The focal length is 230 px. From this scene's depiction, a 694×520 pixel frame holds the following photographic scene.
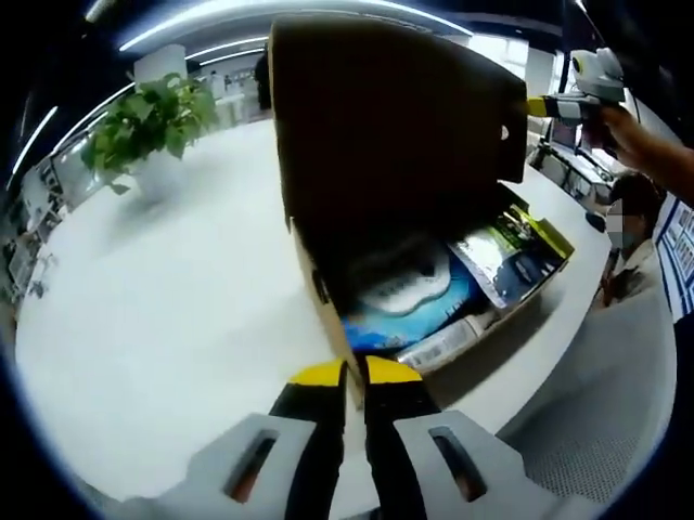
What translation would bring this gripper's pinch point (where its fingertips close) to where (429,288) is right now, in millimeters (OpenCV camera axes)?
(72, -22, 79)

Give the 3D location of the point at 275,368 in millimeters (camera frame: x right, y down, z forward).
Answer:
(-74, 103, 186)

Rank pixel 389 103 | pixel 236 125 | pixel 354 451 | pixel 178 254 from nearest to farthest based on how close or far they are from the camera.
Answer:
1. pixel 354 451
2. pixel 389 103
3. pixel 178 254
4. pixel 236 125

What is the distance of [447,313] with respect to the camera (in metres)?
0.192

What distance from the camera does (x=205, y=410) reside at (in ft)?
0.477

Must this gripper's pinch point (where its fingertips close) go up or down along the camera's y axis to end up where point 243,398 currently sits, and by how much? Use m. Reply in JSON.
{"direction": "down", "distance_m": 0.077}

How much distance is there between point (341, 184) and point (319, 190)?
0.82 inches

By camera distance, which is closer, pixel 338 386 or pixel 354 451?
pixel 338 386

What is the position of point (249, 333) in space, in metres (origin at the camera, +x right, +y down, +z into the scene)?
(-0.108, 0.077, 0.209)

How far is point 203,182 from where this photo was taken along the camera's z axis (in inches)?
17.11

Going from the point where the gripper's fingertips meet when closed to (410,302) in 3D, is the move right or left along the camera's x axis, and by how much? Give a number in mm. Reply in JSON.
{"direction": "right", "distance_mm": 51}

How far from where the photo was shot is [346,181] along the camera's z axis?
204 mm

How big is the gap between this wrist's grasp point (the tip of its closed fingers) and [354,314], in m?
0.069

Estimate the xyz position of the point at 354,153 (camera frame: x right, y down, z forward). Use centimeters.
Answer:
(-0.1, -9.3, 18.9)

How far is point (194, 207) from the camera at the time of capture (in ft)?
1.188

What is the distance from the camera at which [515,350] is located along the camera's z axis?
196mm

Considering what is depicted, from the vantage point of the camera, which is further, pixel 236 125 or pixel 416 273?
pixel 236 125

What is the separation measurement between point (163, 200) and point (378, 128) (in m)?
0.523

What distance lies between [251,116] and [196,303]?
315.3 centimetres

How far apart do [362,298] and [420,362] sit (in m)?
0.076

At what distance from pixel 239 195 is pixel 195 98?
279mm

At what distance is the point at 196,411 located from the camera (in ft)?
0.467

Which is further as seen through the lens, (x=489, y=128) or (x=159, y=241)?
(x=159, y=241)

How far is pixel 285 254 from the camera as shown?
286mm

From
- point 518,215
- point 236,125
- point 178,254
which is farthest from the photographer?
point 236,125

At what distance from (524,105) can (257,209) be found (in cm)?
43.0

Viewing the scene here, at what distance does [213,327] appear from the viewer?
207 mm
